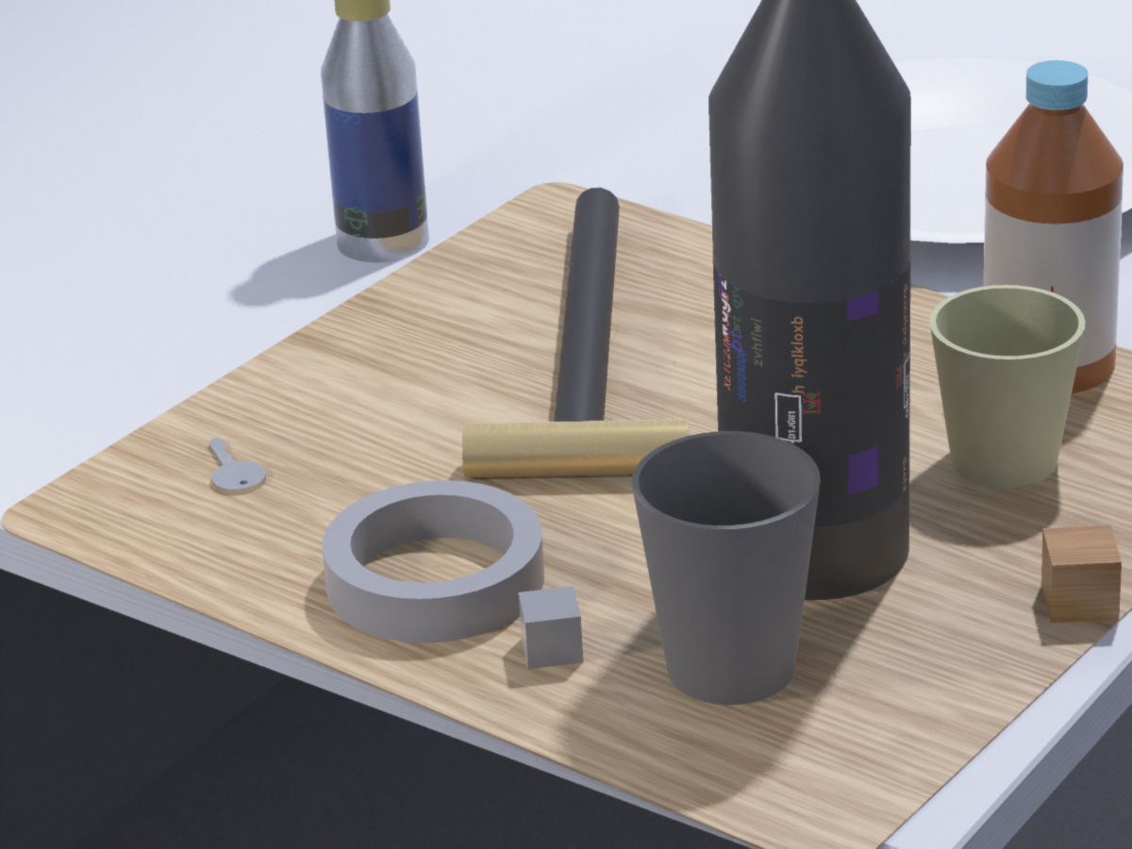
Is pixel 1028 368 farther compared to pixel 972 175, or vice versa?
pixel 972 175

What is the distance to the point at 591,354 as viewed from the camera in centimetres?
166.0

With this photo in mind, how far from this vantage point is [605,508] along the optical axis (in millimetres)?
1577

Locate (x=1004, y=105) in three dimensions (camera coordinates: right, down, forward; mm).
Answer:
(258, -188, 1926)

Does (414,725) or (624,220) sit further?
(414,725)

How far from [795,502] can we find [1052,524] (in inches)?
6.83

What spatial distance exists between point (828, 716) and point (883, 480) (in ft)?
0.397

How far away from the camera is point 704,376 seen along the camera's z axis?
168.3cm

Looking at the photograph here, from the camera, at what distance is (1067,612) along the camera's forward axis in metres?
1.472

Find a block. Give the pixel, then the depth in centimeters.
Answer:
[1081, 574], 146.1 centimeters

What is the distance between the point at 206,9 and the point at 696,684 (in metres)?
0.854

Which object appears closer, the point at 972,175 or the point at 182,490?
the point at 182,490

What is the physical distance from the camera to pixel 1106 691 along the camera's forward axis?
56.53 inches

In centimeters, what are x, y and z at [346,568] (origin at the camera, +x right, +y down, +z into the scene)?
(-10.0, 6.6, 149.8)

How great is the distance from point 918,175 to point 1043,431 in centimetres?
33.9

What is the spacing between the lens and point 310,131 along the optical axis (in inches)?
77.40

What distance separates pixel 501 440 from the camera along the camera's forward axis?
1.592 m

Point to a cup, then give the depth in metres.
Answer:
[1006,379], 1.535 metres

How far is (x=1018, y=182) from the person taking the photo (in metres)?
1.600
